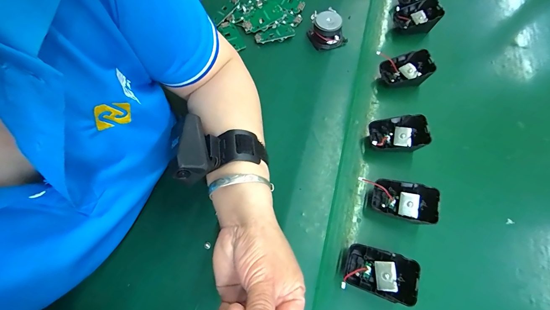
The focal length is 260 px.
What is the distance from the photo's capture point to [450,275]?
330 mm

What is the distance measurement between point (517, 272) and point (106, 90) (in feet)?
1.51

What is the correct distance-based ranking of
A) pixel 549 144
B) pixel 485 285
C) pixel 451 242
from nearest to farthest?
pixel 485 285
pixel 451 242
pixel 549 144

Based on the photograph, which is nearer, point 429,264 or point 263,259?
point 263,259

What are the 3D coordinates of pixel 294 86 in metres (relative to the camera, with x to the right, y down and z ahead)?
(0.031, -0.105, 0.405)

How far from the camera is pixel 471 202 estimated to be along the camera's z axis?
38.0 cm

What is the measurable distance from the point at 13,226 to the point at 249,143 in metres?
0.19

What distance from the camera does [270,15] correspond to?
0.43 meters

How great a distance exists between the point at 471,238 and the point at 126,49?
441 mm

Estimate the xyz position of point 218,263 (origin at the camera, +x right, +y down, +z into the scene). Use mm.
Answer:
(-48, 93, 226)

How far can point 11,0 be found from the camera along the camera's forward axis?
136 millimetres

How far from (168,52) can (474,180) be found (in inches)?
17.92

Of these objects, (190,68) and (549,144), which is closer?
(190,68)

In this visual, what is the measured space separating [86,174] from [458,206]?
45.7 cm

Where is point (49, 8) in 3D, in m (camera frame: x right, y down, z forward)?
(-0.125, -0.081, 0.146)

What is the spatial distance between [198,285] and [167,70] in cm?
23.1

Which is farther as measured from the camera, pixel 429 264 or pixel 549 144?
pixel 549 144

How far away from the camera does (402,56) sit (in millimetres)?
401

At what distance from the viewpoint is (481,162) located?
1.377 ft

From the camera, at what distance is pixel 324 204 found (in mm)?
320

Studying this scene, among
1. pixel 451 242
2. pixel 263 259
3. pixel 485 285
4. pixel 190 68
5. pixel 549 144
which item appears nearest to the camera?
pixel 263 259

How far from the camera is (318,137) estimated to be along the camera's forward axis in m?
0.36

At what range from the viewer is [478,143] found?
0.44 metres
